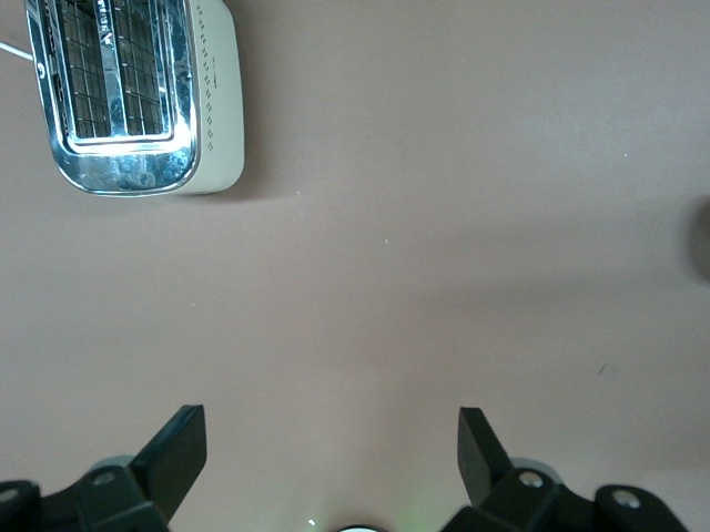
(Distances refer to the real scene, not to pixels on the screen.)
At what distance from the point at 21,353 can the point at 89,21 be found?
49.0 cm

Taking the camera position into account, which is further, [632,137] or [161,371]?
[161,371]

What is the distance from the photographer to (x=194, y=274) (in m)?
0.617

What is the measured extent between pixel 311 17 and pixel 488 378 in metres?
0.555

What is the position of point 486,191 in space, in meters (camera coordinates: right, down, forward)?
(0.175, -0.109, 0.586)

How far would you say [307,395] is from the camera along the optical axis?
64.4 cm

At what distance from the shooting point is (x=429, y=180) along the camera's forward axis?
1.920ft

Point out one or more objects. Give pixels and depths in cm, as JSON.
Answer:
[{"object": "toaster", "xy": [133, 94], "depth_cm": 44.2}]

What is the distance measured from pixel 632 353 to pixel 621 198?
8.81 inches

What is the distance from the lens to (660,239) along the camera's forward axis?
1.934 ft

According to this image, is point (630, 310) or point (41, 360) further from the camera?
point (41, 360)

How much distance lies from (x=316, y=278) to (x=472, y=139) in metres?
0.286

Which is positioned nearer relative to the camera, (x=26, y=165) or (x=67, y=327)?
(x=26, y=165)

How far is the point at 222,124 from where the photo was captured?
0.491 m

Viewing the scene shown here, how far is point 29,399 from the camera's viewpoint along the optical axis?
2.159ft

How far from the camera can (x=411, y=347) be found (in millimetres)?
627

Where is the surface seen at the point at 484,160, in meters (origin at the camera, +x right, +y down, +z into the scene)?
(0.170, -0.149, 0.579)

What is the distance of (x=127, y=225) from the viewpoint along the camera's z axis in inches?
23.94
